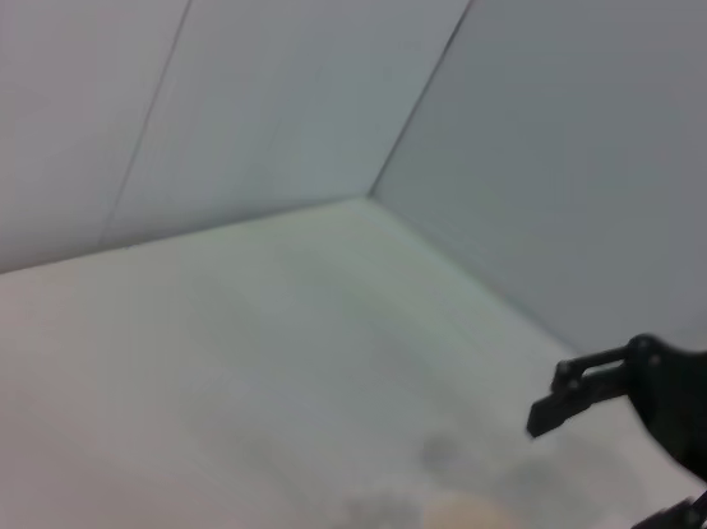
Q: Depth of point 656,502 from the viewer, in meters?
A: About 0.666 meters
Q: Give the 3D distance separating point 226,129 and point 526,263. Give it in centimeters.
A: About 37.6 centimeters
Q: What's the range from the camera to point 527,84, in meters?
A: About 0.785 meters
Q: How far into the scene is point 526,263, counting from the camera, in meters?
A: About 0.830 meters
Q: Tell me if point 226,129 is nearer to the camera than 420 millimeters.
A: No
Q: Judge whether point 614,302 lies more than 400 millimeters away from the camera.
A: Yes
